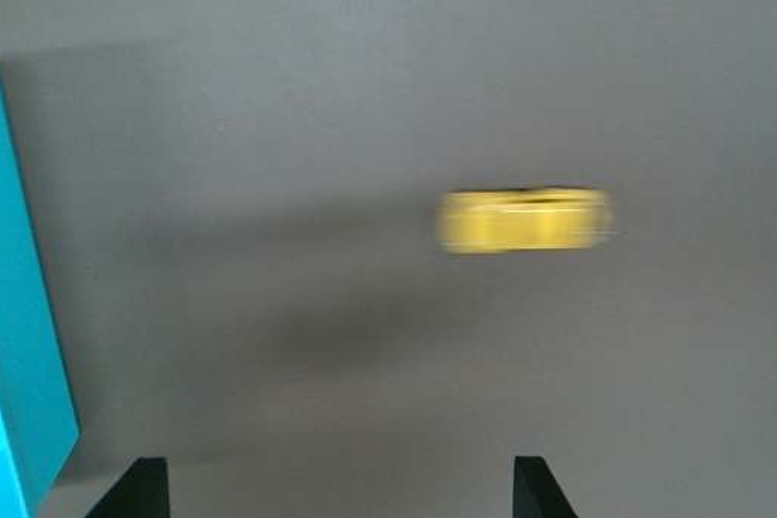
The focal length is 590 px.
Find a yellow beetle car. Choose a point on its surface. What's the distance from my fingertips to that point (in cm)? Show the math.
Where the fingertips would meet: pixel (342, 466), depth ~ 16.4 cm
Yellow beetle car: pixel (550, 217), depth ~ 44.9 cm
Ahead = object depth - fingertip depth = 44.9 - 16.4 = 28.5 cm
Right of the fingertips ~ 14.2 cm
Down from the fingertips ~ -8.4 cm
Distance = sqrt(ahead**2 + right**2 + down**2) = sqrt(28.5**2 + 14.2**2 + (-8.4)**2) = 32.9 cm
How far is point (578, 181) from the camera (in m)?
0.45
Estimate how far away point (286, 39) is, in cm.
41.0
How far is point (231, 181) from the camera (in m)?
0.43
